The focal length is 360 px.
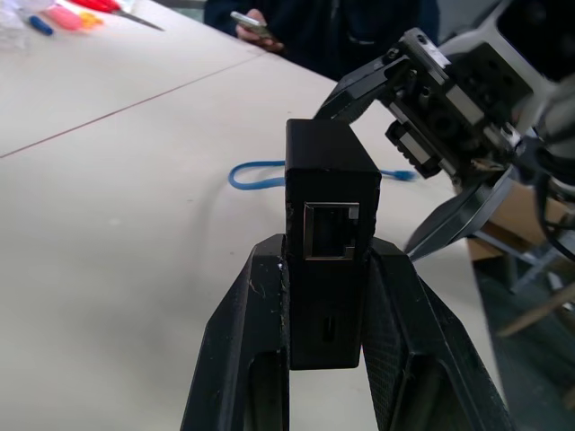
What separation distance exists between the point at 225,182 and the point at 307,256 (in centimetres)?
22.6

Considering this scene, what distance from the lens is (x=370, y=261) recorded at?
0.272ft

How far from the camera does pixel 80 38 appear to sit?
16.77 inches

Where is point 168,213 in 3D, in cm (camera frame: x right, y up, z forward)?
(-8.3, 0.3, 24.7)

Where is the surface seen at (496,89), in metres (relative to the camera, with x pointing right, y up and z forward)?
(0.092, 0.056, 0.154)

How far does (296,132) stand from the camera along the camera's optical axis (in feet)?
0.329

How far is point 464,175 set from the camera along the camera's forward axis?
0.547 feet

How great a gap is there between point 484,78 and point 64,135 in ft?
0.940

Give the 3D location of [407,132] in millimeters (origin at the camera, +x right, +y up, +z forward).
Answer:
(60, 42, 177)

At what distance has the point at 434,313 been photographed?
0.216 ft

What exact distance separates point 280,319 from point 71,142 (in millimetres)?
275

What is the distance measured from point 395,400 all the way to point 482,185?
127 mm

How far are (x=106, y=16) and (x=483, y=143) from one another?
1.882ft

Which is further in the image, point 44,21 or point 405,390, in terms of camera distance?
point 44,21

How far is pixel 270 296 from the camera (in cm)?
6.8

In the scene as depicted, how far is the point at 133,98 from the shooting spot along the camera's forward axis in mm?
357

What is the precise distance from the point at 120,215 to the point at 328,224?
7.50 inches

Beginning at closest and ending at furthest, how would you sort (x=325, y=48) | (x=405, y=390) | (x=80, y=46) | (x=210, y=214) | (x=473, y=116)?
(x=405, y=390) < (x=473, y=116) < (x=210, y=214) < (x=80, y=46) < (x=325, y=48)

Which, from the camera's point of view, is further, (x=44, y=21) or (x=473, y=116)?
(x=44, y=21)

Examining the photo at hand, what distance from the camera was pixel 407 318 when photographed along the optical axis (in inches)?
2.53

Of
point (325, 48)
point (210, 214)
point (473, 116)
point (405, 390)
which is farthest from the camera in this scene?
point (325, 48)

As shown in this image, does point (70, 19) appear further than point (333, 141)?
Yes

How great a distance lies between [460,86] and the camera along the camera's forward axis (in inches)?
5.97
